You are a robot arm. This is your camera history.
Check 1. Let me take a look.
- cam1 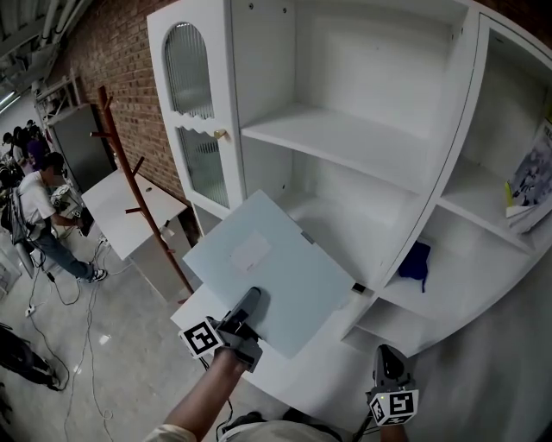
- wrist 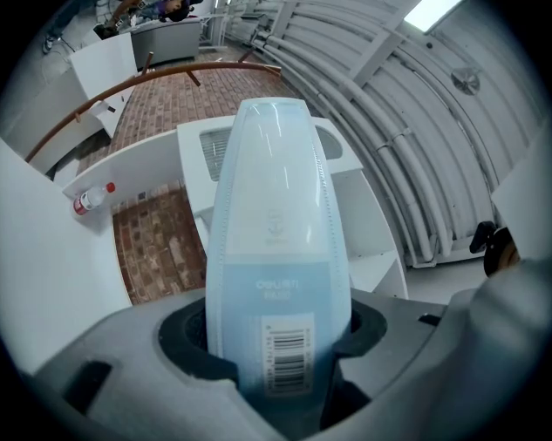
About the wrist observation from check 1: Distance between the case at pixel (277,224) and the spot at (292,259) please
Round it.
Roughly 2 centimetres
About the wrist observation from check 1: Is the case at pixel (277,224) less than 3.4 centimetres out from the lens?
No
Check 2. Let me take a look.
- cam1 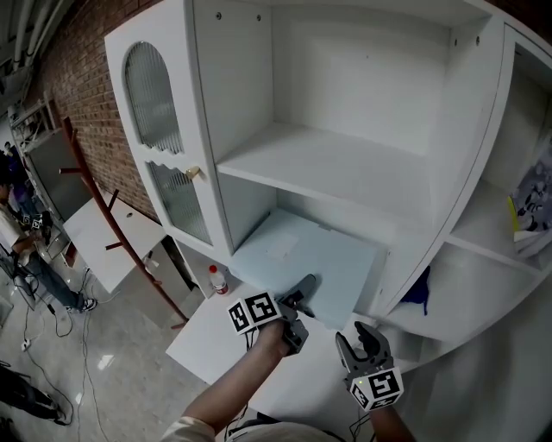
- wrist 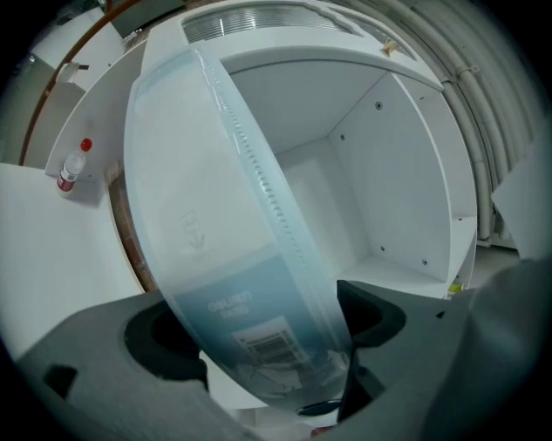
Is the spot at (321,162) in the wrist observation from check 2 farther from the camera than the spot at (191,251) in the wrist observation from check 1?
No
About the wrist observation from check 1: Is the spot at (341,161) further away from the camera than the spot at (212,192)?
Yes
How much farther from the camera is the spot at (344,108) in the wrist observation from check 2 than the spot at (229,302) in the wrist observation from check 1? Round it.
13 centimetres
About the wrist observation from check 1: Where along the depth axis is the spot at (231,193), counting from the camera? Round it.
Roughly 9 centimetres
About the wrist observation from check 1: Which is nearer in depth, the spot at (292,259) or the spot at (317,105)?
The spot at (292,259)
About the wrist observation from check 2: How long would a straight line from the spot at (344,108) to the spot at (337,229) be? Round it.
Roughly 29 centimetres
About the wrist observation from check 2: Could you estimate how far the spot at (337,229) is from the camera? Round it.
Roughly 34 centimetres
